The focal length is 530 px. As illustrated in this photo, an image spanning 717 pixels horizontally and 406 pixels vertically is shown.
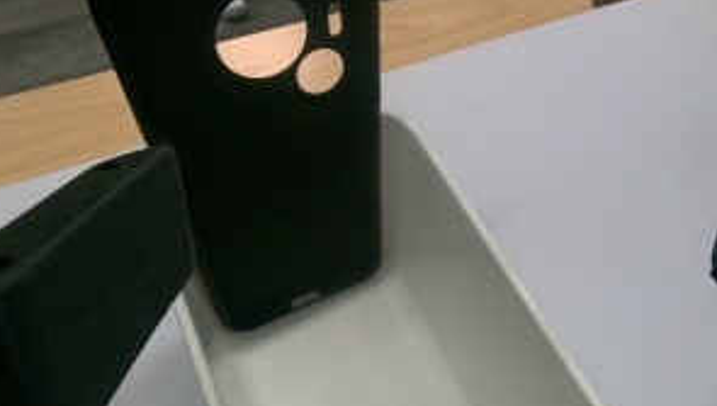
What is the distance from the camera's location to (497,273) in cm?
16.7

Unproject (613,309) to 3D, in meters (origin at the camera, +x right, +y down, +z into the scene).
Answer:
(0.130, 0.055, 0.255)

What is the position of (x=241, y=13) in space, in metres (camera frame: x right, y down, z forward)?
(-0.297, -0.491, 1.412)

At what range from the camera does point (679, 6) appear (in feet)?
1.358

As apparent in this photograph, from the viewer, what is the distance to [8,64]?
1307 mm

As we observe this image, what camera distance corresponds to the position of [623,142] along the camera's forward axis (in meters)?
0.323

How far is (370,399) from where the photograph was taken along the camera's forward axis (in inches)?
9.00

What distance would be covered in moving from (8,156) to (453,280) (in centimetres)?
28.7

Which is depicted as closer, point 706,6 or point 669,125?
point 669,125

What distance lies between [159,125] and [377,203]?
9.6cm

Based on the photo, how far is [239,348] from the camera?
0.241 m

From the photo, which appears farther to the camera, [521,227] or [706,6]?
[706,6]

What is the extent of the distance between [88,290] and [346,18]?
0.127 meters

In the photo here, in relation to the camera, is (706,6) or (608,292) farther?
(706,6)

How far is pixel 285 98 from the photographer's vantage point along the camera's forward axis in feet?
0.587

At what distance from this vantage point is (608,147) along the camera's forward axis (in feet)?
1.051

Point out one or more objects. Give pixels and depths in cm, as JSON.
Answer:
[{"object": "long white bin", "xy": [414, 404], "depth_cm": 22.7}, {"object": "black phone case", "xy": [256, 122], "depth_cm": 17.9}]

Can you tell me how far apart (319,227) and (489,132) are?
0.154 meters
